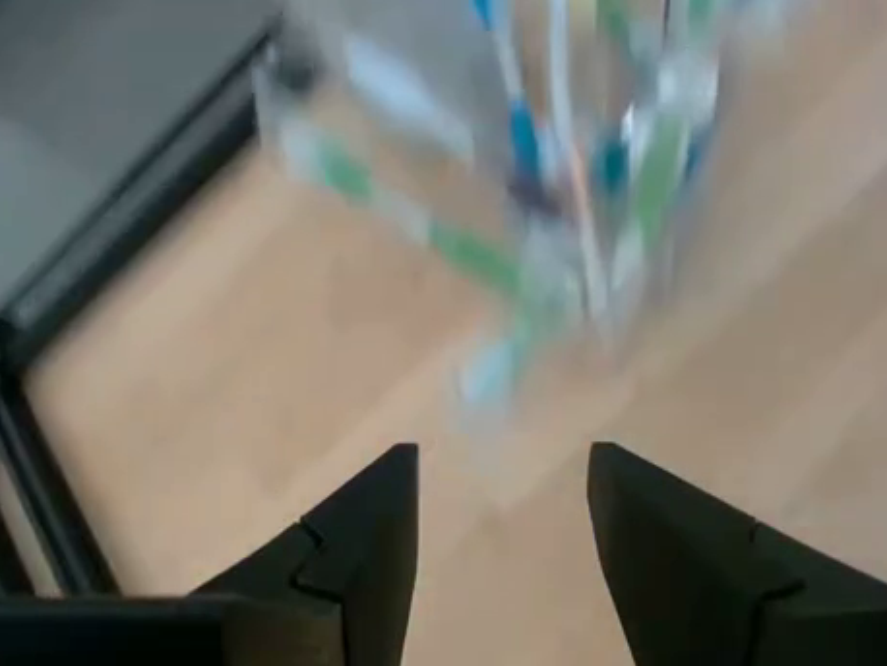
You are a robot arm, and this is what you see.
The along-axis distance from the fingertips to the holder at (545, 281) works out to 9 in.
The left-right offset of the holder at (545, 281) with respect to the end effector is 2 in to the right.
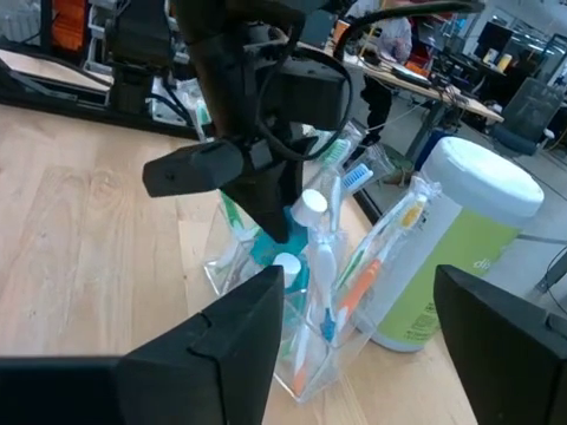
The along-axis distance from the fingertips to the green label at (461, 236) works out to 8 in.
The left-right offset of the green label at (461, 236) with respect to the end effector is 4 in to the right.
